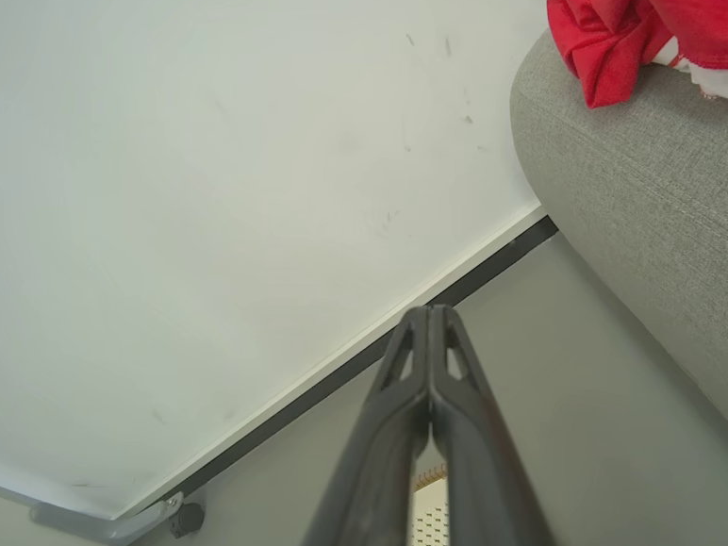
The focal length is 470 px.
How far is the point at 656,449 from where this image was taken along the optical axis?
0.437m

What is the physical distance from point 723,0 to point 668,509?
1.474 feet

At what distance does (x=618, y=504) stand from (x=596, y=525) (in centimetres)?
3.3

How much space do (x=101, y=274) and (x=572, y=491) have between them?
72.0cm

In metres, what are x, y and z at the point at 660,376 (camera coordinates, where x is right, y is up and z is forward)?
(0.350, -0.122, 0.480)

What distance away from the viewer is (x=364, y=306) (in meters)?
0.802

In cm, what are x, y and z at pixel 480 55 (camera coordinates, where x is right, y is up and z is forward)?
(15.0, 28.3, 59.3)

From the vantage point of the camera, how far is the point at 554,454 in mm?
521

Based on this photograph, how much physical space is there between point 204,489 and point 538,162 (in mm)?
962

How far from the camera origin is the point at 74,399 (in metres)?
0.867

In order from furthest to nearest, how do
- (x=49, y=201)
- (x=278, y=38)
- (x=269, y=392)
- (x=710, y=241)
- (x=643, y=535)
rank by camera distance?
(x=269, y=392) > (x=49, y=201) > (x=278, y=38) > (x=643, y=535) > (x=710, y=241)

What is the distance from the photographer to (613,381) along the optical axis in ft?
1.705

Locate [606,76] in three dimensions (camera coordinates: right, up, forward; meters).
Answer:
(0.153, 0.126, 0.275)

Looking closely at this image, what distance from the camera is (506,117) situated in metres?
0.633

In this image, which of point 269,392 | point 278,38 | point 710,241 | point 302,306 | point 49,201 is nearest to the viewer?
point 710,241

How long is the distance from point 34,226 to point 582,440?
77.8 cm

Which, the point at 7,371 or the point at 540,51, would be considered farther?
the point at 7,371

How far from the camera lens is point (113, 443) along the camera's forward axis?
3.059 ft

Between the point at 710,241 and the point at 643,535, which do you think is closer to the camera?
the point at 710,241

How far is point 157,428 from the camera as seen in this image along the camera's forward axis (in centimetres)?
91.7

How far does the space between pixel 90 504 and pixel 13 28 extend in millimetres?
893

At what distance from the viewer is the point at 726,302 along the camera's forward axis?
208 mm
